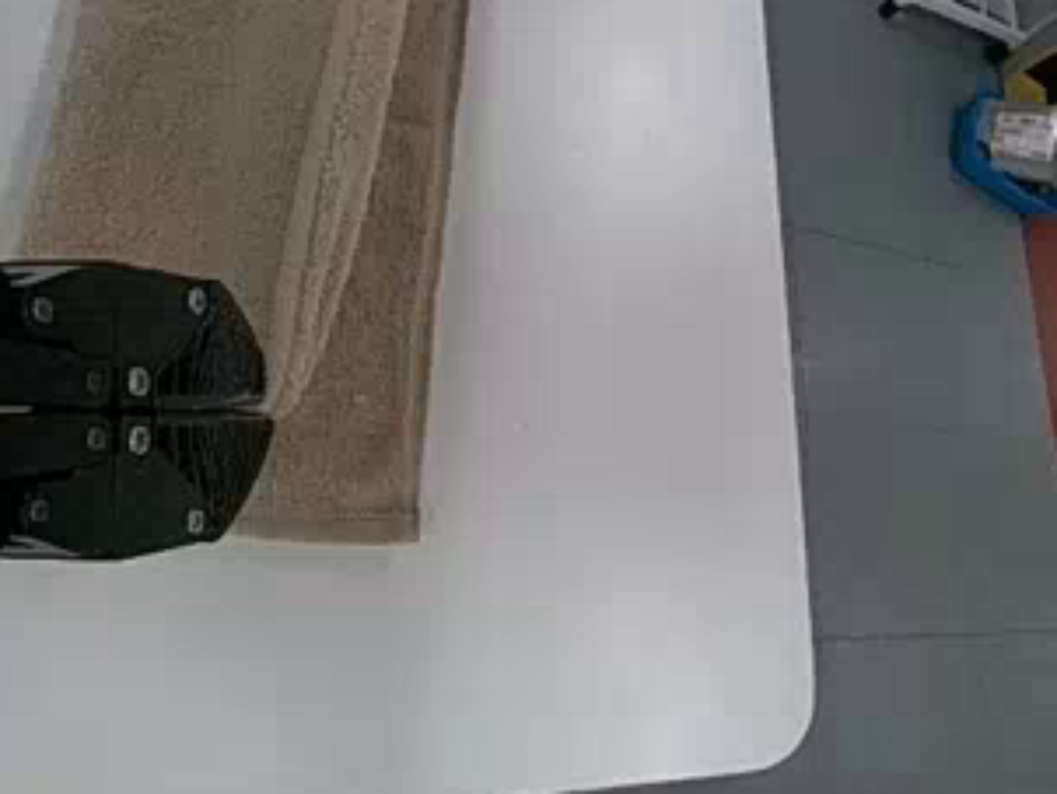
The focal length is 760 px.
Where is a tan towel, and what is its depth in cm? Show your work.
Location: (222, 148)
Opposite edges: (22, 232), (437, 271)
Span in pixels = √((437 - 22)² + (271 - 232)²) = 417 px
Real span ≈ 16.0 cm
Depth = focal length × real span / span in pixels = 760 × 16.0 / 417 = 29.2 cm
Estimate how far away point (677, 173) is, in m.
0.415
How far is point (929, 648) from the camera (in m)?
1.490
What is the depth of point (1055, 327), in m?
1.885
